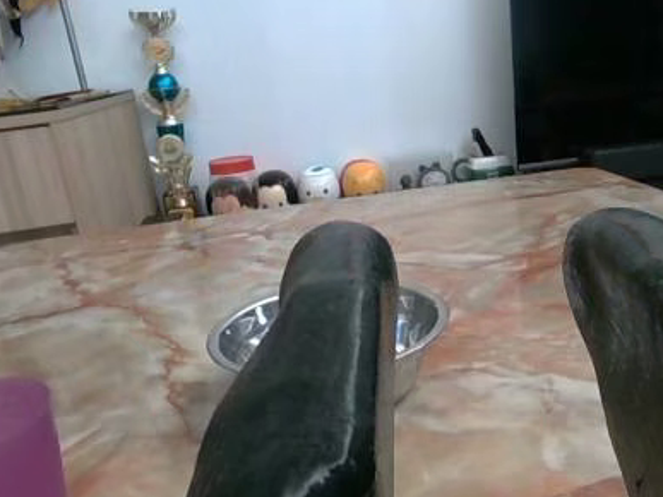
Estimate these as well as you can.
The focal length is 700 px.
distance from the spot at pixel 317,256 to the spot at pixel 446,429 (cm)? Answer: About 30.4 cm.
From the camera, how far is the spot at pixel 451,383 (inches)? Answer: About 16.7 in.
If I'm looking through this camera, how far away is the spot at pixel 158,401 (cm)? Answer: About 45.3 cm.
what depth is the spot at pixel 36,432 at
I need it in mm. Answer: About 288 mm.
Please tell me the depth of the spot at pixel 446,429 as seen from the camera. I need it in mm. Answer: About 370 mm.
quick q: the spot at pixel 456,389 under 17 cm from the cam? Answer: No.
